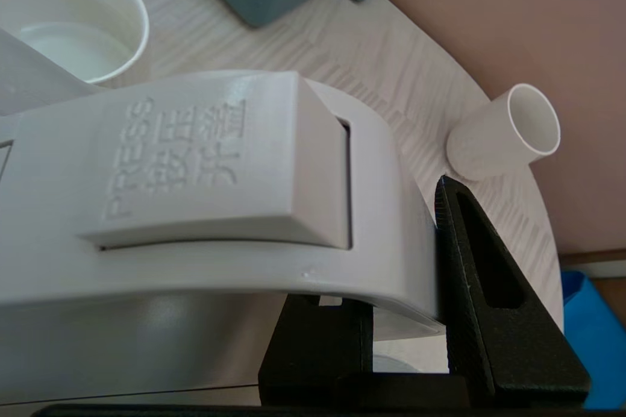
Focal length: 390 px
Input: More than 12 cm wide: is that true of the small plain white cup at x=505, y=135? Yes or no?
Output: no
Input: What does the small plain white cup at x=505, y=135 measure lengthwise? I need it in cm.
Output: Probably 11.6 cm.
